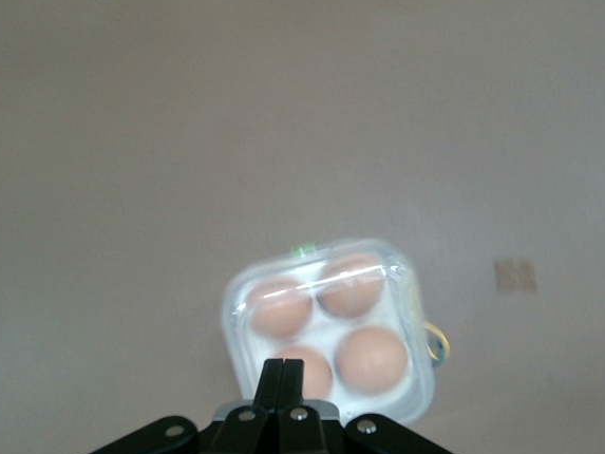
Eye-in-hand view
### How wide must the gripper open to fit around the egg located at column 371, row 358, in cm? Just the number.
3.9

